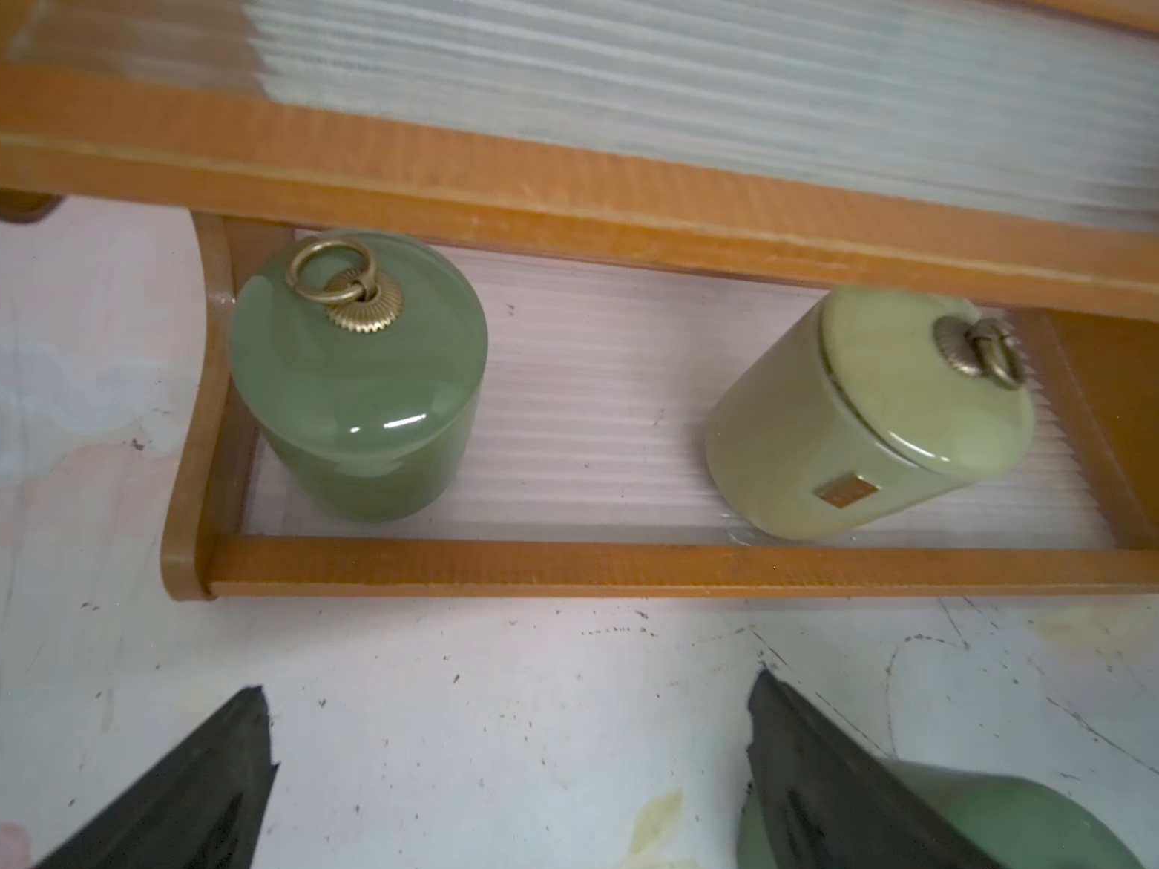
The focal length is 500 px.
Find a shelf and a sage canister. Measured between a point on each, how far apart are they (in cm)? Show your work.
Shelf: pixel (506, 200), depth: about 8.7 cm
Sage canister: pixel (351, 400), depth: about 13.6 cm
Gap across the image: about 5.2 cm
Depth gap = 13.6 - 8.7 = 4.9 cm
Distance = sqrt(gap across the image^2 + depth gap^2) = sqrt(5.2^2 + 4.9^2) = 7.1 cm
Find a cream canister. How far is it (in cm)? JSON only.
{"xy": [835, 430], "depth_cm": 16.9}
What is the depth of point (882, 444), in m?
0.160
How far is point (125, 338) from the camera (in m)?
0.230
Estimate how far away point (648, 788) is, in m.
0.197
